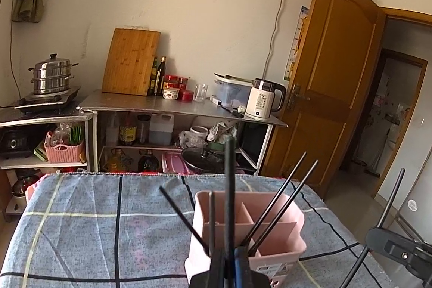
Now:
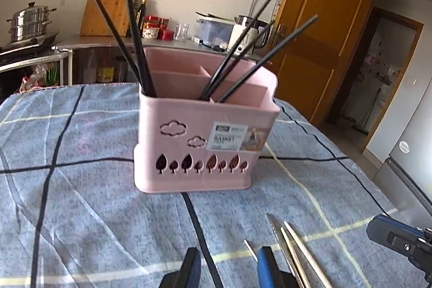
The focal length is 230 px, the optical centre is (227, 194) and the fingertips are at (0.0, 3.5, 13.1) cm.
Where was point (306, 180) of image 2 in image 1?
[322, 278]
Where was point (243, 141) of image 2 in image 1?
[277, 271]
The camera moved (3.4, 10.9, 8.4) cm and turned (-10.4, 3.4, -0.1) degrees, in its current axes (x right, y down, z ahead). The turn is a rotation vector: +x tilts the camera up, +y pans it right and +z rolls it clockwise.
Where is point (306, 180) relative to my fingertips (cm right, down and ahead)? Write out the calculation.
Same point in image 1: (322, 278)
Lens distortion: too large to triangulate
Depth ≈ 34.7 cm
Right of the camera ≈ 12.4 cm
Down from the camera ≈ -2.3 cm
Offset = (right, down, depth) − fingertips = (12.4, -2.3, 34.7) − (0.0, 3.5, 13.1) = (12.4, -5.8, 21.6) cm
Would closing now pinch that exact spot? no
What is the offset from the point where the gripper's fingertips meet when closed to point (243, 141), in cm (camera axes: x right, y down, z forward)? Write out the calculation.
Same point in image 1: (277, 271)
Lens distortion: too large to triangulate
Depth ≈ 24.4 cm
Right of the camera ≈ 1.7 cm
Down from the camera ≈ -5.8 cm
Offset = (right, down, depth) − fingertips = (1.7, -5.8, 24.4) − (0.0, 3.5, 13.1) = (1.7, -9.3, 11.3) cm
Would closing now pinch that exact spot? no
